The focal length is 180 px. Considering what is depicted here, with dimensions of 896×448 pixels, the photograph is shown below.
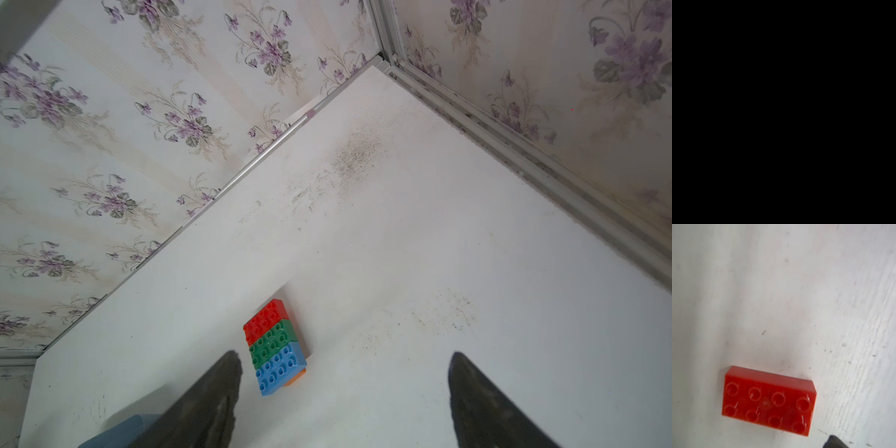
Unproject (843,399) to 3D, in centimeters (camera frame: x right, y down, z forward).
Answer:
(4.2, 4.4, 14.6)

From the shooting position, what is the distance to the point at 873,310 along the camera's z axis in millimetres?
136

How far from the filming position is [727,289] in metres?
0.133

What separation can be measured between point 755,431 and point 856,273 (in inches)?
5.32

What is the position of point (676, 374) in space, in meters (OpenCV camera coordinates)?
(-0.094, 0.032, 0.145)

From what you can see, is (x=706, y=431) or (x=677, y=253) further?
(x=706, y=431)

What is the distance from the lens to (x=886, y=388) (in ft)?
0.473

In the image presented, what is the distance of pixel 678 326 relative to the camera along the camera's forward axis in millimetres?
138

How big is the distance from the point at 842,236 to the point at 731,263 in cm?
7.4

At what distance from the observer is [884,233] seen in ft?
0.420

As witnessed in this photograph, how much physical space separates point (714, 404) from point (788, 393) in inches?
2.75

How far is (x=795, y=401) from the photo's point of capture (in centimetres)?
12.4

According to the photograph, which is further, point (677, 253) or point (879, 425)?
point (879, 425)

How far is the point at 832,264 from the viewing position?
131mm

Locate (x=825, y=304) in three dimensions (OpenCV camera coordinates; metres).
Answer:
(0.026, -0.020, 0.135)

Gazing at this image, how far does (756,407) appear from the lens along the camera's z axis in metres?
0.128

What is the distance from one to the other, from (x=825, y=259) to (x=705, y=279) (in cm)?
8.5

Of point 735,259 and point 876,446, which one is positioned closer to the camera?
point 735,259

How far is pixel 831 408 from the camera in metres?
0.148

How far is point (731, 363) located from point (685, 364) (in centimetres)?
4.2

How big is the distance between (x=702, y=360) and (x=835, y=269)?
11.7 cm
